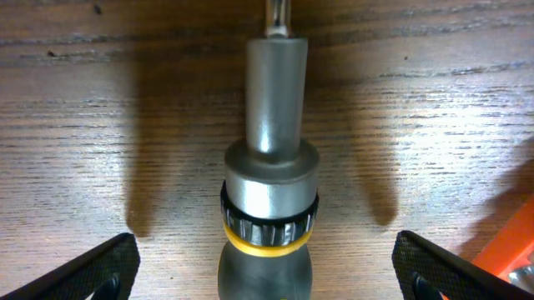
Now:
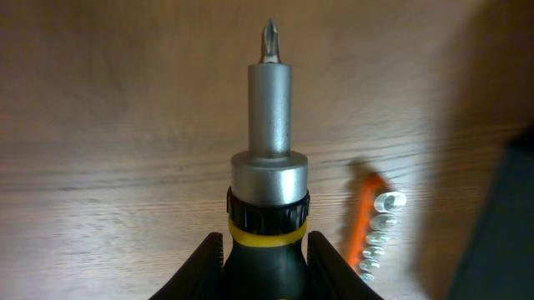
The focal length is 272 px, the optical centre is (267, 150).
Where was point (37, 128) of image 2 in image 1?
out of view
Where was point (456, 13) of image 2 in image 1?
out of view
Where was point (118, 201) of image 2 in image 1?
out of view
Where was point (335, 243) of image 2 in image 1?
[477, 222]
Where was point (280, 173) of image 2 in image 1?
moved
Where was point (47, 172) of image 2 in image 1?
out of view
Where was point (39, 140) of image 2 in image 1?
out of view
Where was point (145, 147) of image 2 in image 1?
out of view
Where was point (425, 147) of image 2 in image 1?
out of view
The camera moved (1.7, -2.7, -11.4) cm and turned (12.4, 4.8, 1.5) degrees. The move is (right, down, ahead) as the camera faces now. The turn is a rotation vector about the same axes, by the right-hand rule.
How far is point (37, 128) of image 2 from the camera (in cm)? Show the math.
Same point in image 1: out of view, so can't triangulate
Depth by eye: about 15.5 cm
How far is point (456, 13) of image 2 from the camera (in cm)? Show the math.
Same point in image 1: out of view, so can't triangulate
Depth by eye: about 15.2 cm
